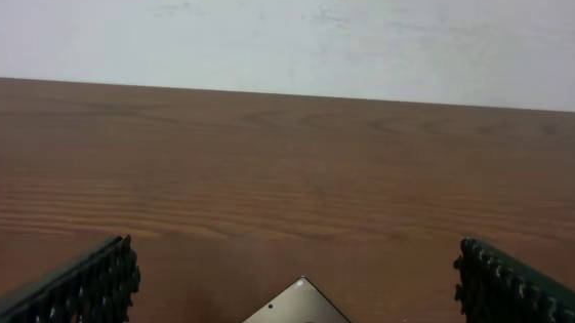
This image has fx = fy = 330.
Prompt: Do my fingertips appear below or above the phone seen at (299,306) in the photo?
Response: above

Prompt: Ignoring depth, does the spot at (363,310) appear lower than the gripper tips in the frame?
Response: yes

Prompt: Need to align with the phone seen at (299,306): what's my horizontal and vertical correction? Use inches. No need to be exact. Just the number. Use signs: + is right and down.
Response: 0, 6

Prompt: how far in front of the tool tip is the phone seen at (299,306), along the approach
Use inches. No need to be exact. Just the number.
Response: 4

